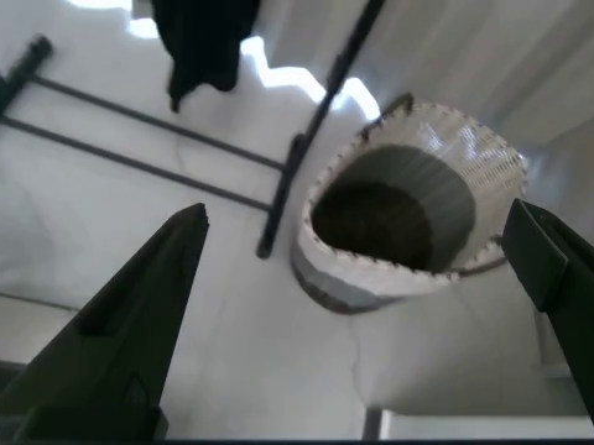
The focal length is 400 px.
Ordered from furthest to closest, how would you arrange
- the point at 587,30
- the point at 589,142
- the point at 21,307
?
1. the point at 589,142
2. the point at 587,30
3. the point at 21,307

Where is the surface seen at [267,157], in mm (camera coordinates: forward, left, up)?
(1174, 82, 188)

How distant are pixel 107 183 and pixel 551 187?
136.7 centimetres

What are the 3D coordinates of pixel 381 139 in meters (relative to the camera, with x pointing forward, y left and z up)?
(0.802, -0.172, 0.169)

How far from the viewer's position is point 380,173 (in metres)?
0.970

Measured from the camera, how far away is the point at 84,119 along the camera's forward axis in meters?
1.057

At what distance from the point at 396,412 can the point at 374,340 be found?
18.2 centimetres

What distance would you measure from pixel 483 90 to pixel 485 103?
0.197 ft

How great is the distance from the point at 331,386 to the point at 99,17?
1.202 meters

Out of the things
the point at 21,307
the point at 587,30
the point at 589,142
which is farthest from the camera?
the point at 589,142

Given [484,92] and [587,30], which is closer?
[587,30]

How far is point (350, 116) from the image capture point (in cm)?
131.1

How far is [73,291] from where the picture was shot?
2.969 ft

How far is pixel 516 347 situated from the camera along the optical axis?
114.2cm

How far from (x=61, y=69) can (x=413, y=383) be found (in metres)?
1.242

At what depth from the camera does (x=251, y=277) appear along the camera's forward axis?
1019mm

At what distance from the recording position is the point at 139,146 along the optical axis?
107.6 cm

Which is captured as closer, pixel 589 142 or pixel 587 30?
pixel 587 30

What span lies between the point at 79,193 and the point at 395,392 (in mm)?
912

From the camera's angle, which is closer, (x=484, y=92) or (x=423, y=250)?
(x=423, y=250)

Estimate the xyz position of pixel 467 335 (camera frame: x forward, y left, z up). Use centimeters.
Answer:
(111.3, -48.7, -32.4)

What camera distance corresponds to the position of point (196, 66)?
701 millimetres

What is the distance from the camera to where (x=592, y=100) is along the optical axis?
3.914ft
